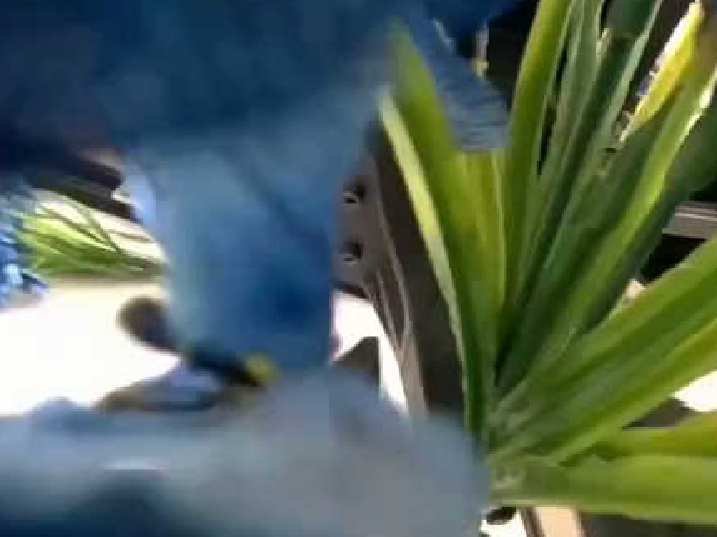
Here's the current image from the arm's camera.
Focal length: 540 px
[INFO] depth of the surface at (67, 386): 41.3 centimetres
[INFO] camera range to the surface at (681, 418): 6.6 centimetres
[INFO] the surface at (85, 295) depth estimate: 49.6 centimetres
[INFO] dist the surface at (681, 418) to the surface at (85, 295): 51.3 centimetres
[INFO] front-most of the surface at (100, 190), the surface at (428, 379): The surface at (428, 379)
